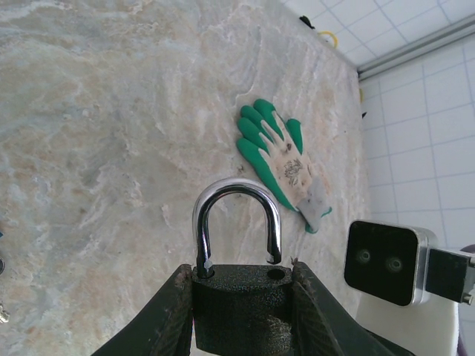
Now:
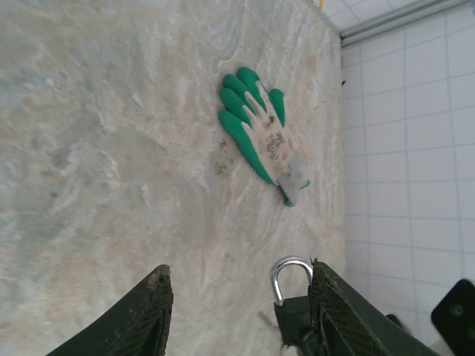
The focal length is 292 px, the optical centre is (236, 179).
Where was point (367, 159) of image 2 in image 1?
[395, 188]
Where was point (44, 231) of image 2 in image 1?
[71, 244]
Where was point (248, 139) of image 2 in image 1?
[265, 164]
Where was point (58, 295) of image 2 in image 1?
[80, 306]
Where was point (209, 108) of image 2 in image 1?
[227, 136]
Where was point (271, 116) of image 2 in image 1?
[288, 144]
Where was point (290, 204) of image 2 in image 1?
[312, 230]
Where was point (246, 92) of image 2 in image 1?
[262, 121]
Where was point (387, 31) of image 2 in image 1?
[404, 63]
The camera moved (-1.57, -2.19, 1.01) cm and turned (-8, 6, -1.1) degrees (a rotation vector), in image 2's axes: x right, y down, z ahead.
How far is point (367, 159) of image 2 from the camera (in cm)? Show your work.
Same point in image 1: (395, 188)
Lens distortion: small
Without the rotation = (395, 188) rotated by (8, -6, 1.1) degrees = (358, 150)
Shift in x = 358 - 367 = -9 px, too small to triangulate
Depth ≈ 69.8 cm
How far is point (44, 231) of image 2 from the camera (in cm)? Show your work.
Same point in image 1: (71, 244)
Lens distortion: small
Without the rotation = (71, 244) rotated by (8, -6, 1.1) degrees = (31, 202)
Shift in y = 202 - 231 = -29 px
Pixels from centre = 202 - 179 = 23 px
Depth = (focal length × move down - pixels from centre × move ahead) / shift = (292 × (-2.19) - 23 × 1.01) / (-29) = (-639.48 - 23.23) / (-29) = -662.71 / (-29) = 22.9 cm
